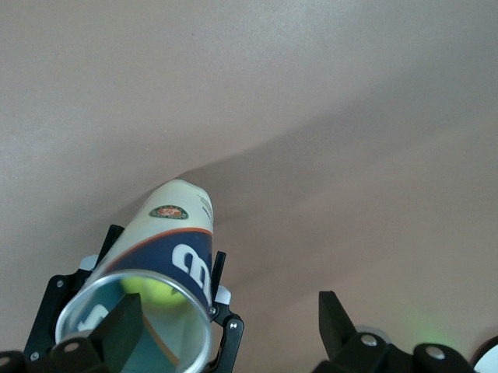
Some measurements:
Distance between end-effector fingertips and the can? -> Approx. 1.8 inches
Distance between end-effector fingertips and the tennis ball? -> Approx. 1.9 inches
